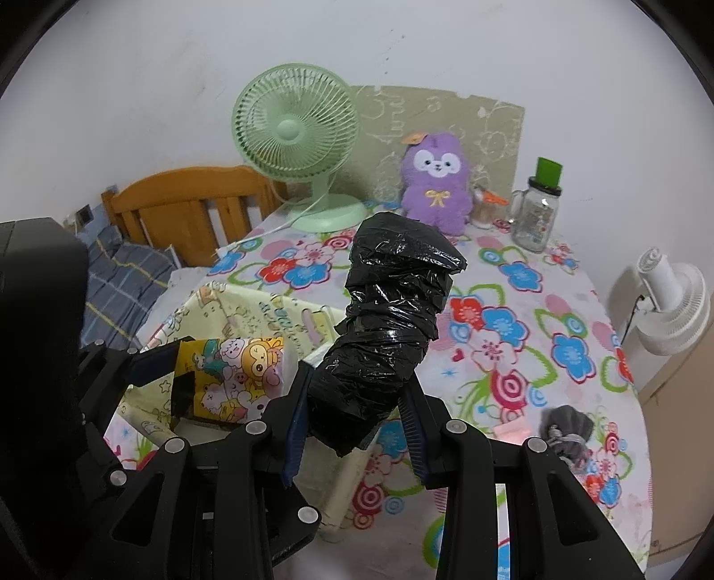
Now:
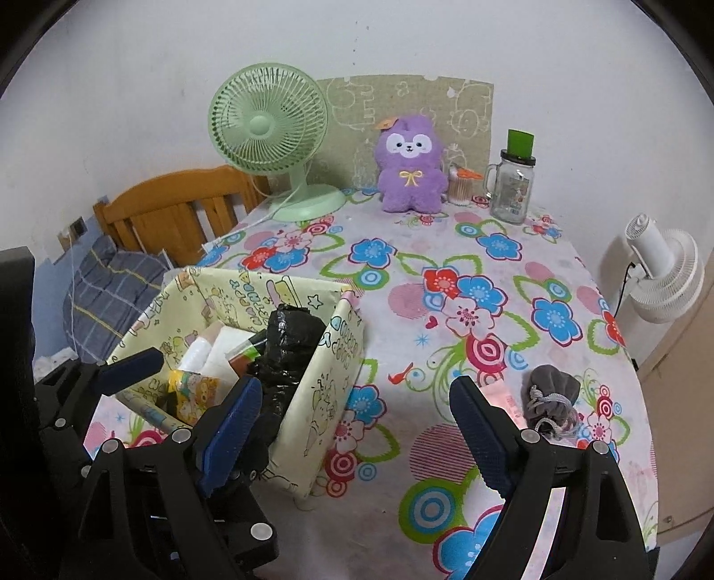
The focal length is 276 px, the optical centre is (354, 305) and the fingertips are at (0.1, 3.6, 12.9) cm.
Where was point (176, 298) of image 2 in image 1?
[196, 315]
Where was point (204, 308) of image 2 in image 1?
[225, 326]
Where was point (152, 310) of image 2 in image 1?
[170, 327]
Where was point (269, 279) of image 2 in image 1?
[306, 308]
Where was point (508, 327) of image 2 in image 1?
[529, 362]
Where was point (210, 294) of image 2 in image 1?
[234, 312]
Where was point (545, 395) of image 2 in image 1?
[563, 435]
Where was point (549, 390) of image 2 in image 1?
[567, 430]
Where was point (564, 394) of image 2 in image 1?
[580, 434]
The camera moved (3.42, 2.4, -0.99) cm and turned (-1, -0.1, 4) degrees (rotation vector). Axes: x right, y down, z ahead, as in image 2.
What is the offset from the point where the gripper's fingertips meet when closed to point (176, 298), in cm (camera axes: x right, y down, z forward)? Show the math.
In image 1: (196, 315)
Lens distortion: too large to triangulate
Estimated depth ≈ 24.7 cm
Right of the camera ≈ -18.9 cm
Down from the camera ≈ -0.7 cm
Offset = (right, down, depth) - fingertips = (-18.9, -0.7, 24.7) - (0.1, 3.6, 12.9) = (-19.0, -4.3, 11.8) cm
Between the fingers? no
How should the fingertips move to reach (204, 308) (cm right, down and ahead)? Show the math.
In image 1: (225, 326)
Lens distortion: too large to triangulate
Estimated depth ≈ 28.3 cm
Right of the camera ≈ -17.2 cm
Down from the camera ≈ 0.4 cm
Offset = (right, down, depth) - fingertips = (-17.2, 0.4, 28.3) - (0.1, 3.6, 12.9) = (-17.3, -3.2, 15.4) cm
Between the fingers? no
